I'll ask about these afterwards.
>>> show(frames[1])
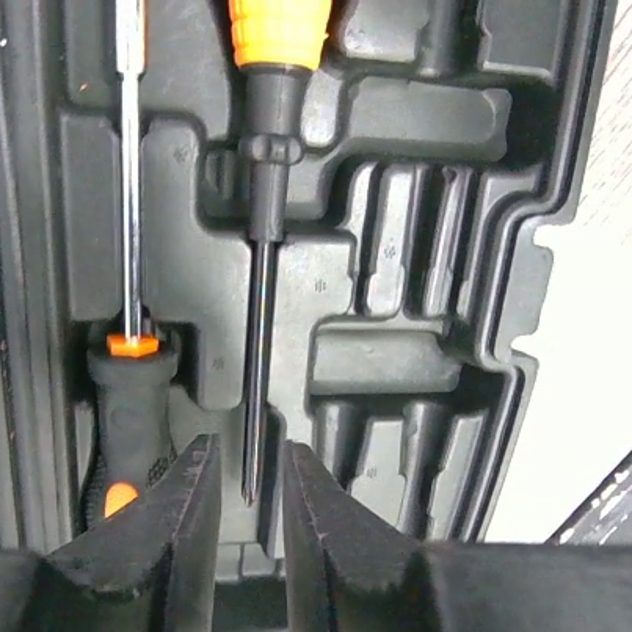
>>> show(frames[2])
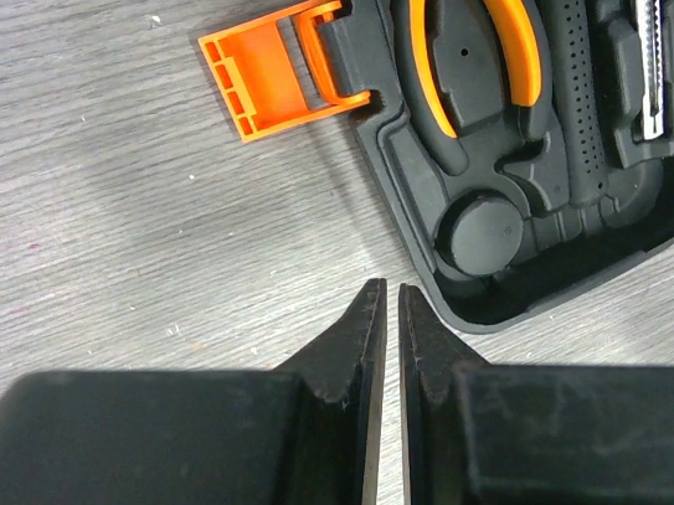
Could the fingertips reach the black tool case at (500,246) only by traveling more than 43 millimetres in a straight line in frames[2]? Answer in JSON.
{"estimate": true}

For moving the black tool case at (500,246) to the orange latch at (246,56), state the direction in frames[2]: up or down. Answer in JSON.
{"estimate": "up"}

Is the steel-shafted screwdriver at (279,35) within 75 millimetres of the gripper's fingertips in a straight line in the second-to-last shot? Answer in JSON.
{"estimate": false}

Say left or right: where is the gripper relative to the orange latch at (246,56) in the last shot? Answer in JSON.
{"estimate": "right"}

